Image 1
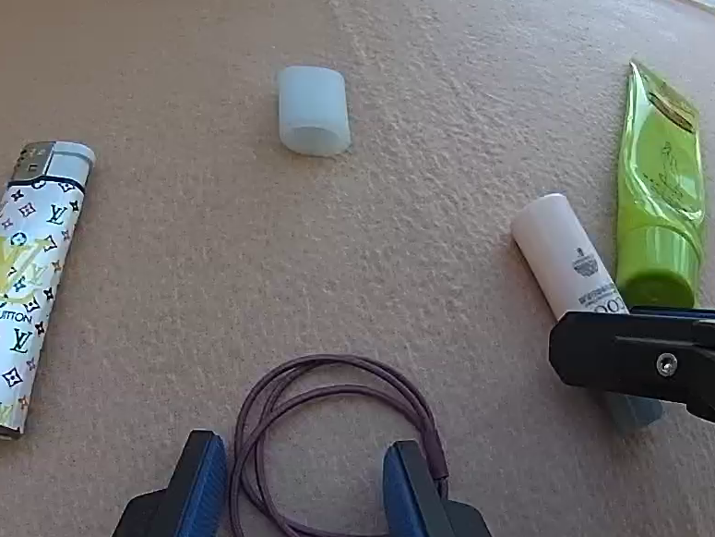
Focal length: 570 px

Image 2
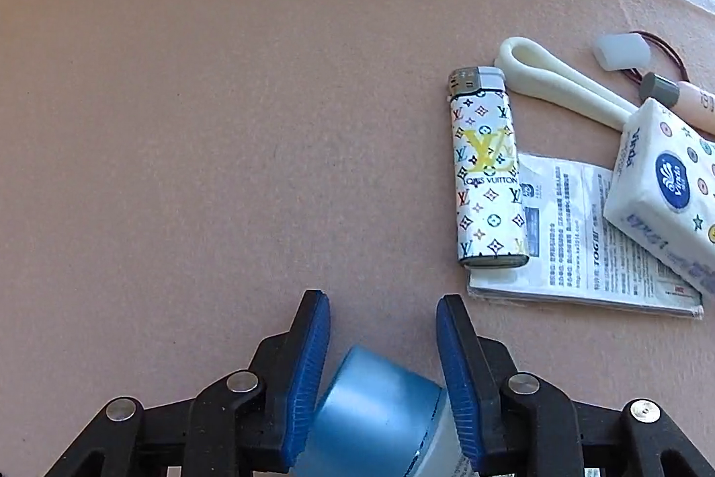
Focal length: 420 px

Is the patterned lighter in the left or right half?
Right
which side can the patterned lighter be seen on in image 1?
Left
